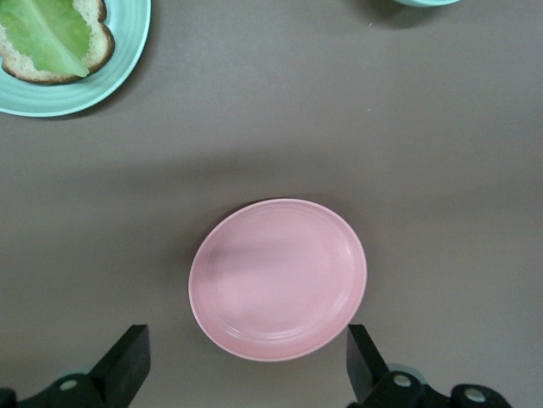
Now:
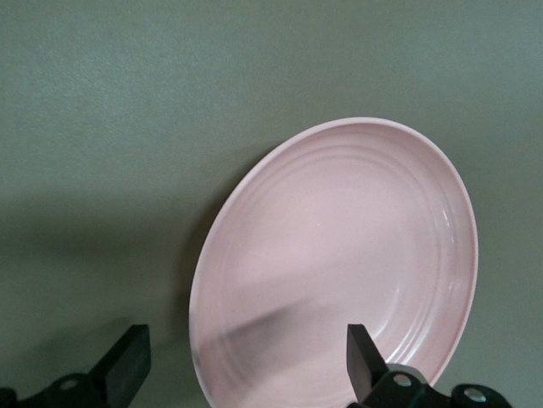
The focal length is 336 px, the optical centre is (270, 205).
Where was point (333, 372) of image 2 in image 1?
[272, 323]
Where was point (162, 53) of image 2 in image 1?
[186, 162]
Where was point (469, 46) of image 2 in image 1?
[385, 142]
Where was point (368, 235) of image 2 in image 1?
[298, 253]
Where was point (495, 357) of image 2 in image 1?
[400, 339]
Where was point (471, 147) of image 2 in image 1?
[385, 205]
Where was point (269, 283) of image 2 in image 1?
[236, 272]
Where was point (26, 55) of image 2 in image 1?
[130, 168]
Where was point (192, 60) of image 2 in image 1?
[200, 165]
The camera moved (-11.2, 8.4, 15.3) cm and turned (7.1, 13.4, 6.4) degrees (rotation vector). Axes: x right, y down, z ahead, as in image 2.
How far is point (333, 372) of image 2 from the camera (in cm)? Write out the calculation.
In image 1: (272, 323)
Lens distortion: small
Corrected for the turn = (272, 323) rotated by (-7.1, -13.4, -6.4) degrees = (207, 379)
Parallax in x = 207 - 333 = -126 px
Pixels from centre = 207 - 270 = -63 px
Depth = (focal length * move right - pixels from centre * move ahead) / parallax = (336 * (-11.2) - (-63) * 15.3) / (-126) = (-3763.2 - (-963.9)) / (-126) = -2799.3 / (-126) = 22.2 cm
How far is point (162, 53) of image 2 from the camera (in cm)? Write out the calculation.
In image 1: (186, 162)
Lens distortion: small
Corrected for the turn = (186, 162) rotated by (-7.1, -13.4, -6.4) degrees = (94, 217)
Parallax in y = 217 - 53 = 164 px
Pixels from centre = 217 - 205 = 12 px
Depth = (focal length * move down - pixels from centre * move ahead) / parallax = (336 * 8.4 - 12 * 15.3) / 164 = (2822.4 - 183.6) / 164 = 2638.8 / 164 = 16.1 cm
